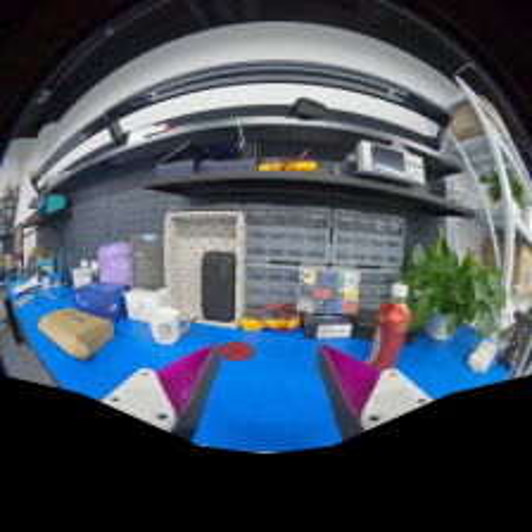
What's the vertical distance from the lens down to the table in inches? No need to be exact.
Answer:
The camera is at 12 inches.
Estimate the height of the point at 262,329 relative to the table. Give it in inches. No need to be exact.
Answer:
Its height is 0 inches.
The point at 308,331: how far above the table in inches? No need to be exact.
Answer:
Its height is 1 inch.
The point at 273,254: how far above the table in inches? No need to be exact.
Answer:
Its height is 9 inches.
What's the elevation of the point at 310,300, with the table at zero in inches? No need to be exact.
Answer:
Its height is 4 inches.
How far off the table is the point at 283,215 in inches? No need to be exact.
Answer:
Its height is 14 inches.
